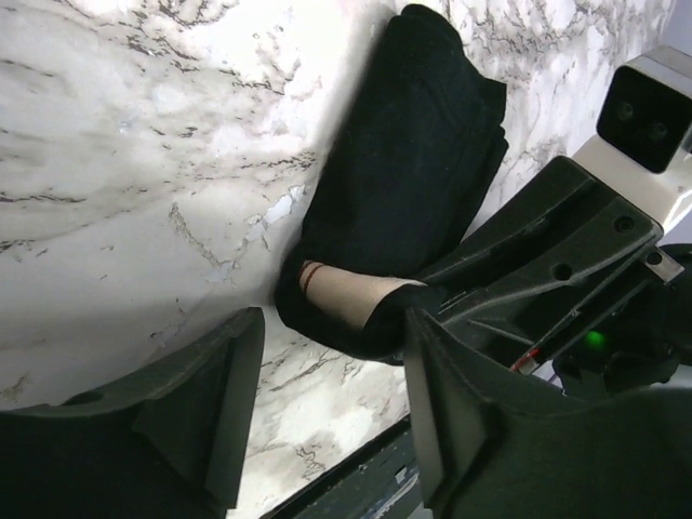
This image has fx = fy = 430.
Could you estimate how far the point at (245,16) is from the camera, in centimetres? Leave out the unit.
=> 11.2
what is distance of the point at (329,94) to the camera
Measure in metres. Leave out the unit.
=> 0.145
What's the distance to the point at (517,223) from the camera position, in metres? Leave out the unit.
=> 0.199
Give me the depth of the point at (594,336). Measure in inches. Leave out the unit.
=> 11.4
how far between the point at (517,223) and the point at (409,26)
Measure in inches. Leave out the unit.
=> 3.9
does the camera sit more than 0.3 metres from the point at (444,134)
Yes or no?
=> No
